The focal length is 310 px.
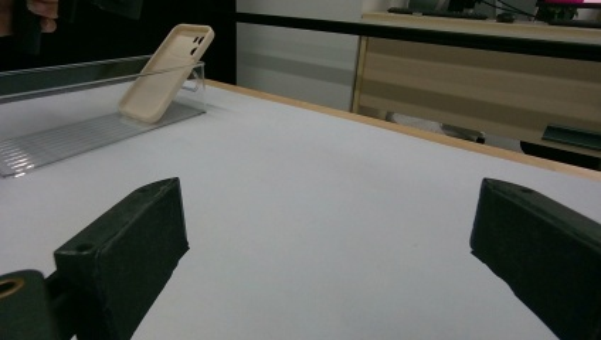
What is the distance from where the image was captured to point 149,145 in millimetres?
364

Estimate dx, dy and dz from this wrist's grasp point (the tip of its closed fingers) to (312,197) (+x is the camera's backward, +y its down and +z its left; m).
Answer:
(-0.172, 0.019, -0.003)

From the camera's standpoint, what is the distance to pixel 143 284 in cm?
6.9

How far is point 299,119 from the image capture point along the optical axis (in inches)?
18.34

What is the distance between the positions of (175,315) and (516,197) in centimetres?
17.5

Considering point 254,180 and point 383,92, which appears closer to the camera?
point 254,180

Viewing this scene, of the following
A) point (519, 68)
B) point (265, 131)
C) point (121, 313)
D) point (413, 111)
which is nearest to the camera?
point (121, 313)

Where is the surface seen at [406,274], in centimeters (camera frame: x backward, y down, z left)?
(-20.7, 7.1, -7.2)

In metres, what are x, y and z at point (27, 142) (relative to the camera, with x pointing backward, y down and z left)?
(-0.338, -0.030, 0.301)

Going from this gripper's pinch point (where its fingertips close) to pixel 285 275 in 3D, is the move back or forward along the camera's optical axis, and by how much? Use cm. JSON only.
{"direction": "forward", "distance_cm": 8.9}

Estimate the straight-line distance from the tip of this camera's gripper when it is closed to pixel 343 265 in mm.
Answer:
118

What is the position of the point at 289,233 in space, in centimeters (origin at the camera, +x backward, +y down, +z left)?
(-23.9, 4.9, 0.8)

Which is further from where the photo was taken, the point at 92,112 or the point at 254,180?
the point at 92,112

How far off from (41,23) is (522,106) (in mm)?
1455

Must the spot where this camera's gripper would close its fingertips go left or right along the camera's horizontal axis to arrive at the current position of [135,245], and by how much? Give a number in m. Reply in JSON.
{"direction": "left", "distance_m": 0.044}

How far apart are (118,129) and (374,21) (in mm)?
1271

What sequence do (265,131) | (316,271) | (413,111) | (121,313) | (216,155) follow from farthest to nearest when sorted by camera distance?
1. (413,111)
2. (265,131)
3. (216,155)
4. (316,271)
5. (121,313)

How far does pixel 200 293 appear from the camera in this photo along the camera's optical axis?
0.612 feet

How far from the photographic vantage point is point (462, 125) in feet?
4.461

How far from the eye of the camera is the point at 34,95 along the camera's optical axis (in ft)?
1.031

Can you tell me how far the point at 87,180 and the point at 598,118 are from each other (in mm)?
1517

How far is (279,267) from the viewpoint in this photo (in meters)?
0.208

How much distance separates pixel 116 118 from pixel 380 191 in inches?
14.31

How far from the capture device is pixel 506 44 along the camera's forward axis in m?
0.902

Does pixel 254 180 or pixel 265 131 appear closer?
pixel 254 180

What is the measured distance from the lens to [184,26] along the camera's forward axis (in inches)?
18.62

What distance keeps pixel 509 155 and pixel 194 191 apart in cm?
42.5
